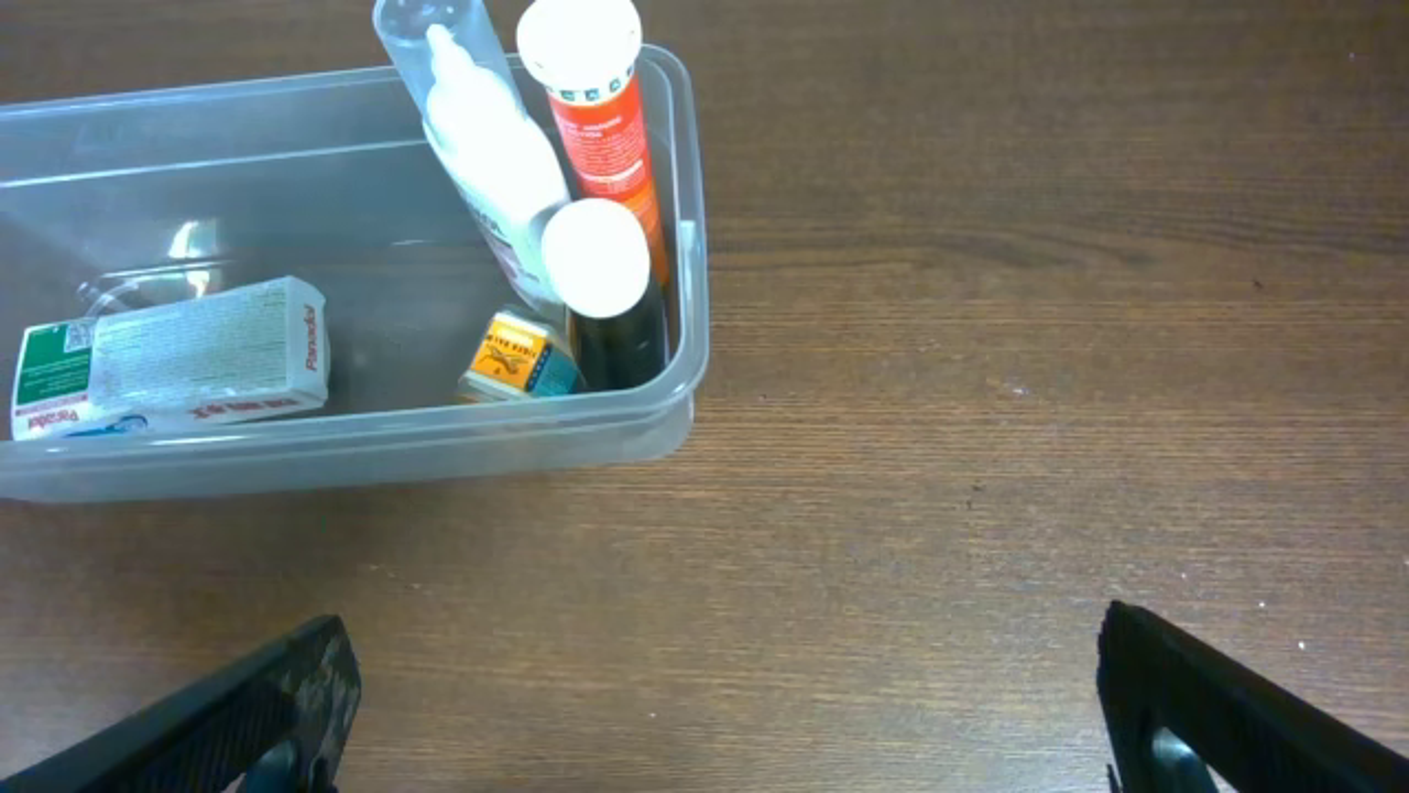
A gripper closing on the white cap at (595, 239) needs an opening of about 0.030 meters.
The estimated depth of the white cap at (595, 239) from the camera is 0.206 meters.
